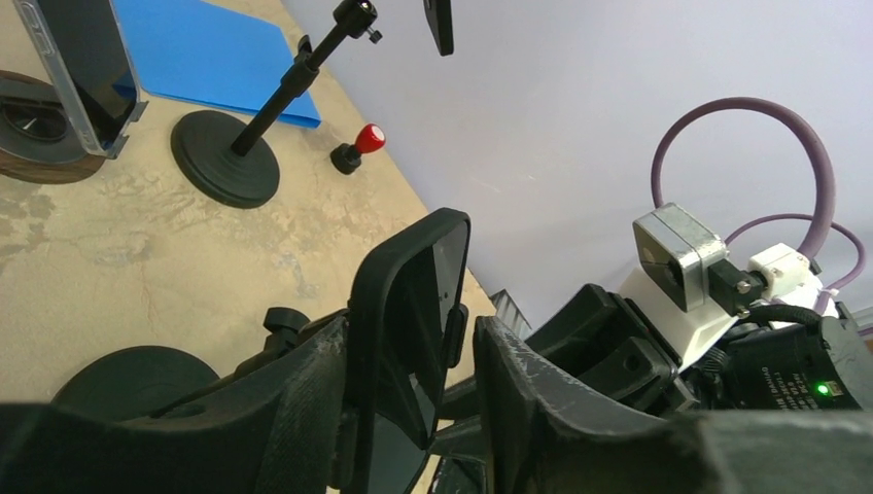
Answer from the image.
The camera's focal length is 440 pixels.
Q: What advance is still needed to bring the fingertips level with the round stand at pixel column 238, row 179 in inches?
A: 10.5
Q: Is the fingertip distance to the phone at pixel column 74, row 31 shorter than 6 in?
A: no
Q: Align with the round stand at pixel column 238, row 179: left or right?
A: left
